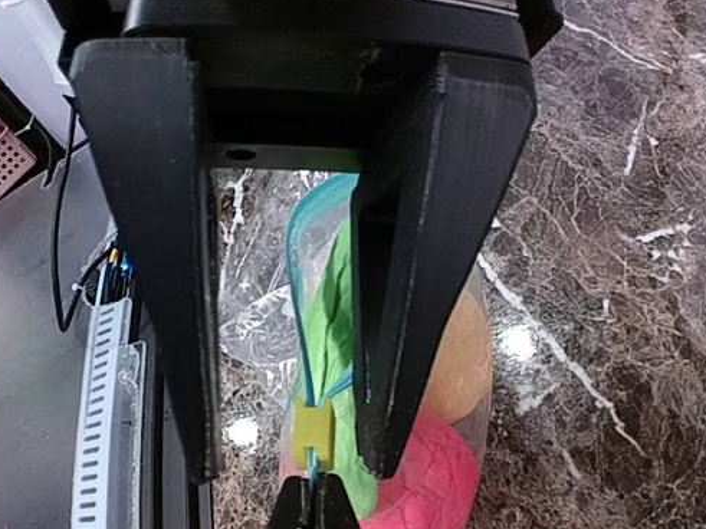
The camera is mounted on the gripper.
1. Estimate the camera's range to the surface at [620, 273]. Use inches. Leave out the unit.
10.5
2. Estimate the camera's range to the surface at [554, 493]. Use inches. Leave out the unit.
8.5
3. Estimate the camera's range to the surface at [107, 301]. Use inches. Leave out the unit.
16.1
